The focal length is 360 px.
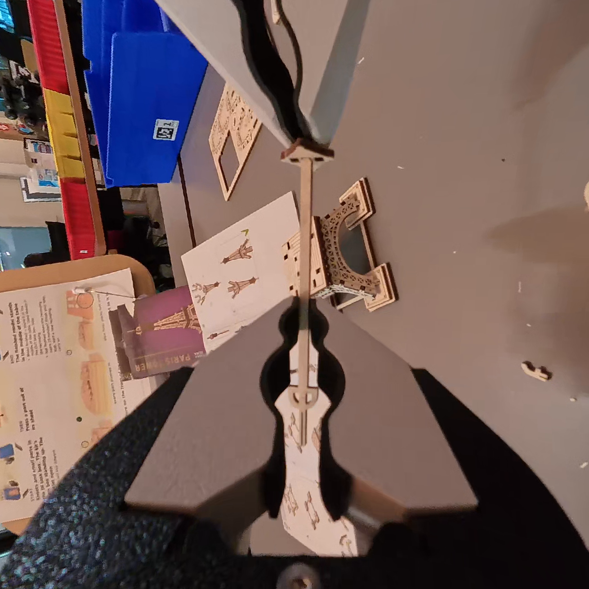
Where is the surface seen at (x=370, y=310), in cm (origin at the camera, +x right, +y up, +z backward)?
(5.1, -1.3, -24.5)

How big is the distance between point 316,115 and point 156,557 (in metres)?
0.118

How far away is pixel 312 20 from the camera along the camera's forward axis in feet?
0.317

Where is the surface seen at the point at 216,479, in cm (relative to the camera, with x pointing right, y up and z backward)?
(-1.5, -3.5, -6.4)

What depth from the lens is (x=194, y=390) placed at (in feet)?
0.287

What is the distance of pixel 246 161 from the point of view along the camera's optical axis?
15.65 inches

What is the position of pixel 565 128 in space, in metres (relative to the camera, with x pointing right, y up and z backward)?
(0.106, 0.063, -0.149)

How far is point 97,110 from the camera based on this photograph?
2.150 ft

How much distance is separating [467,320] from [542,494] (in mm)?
136

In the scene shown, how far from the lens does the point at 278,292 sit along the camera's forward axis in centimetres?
33.1

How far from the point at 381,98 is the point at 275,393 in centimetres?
20.3

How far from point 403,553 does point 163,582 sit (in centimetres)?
3.6

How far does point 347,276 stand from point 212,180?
0.314 metres

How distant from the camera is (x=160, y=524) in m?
0.057

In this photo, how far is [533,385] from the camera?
0.160 metres

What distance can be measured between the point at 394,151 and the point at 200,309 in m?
0.261

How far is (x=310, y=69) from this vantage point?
4.15 inches

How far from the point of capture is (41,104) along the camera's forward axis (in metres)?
2.136
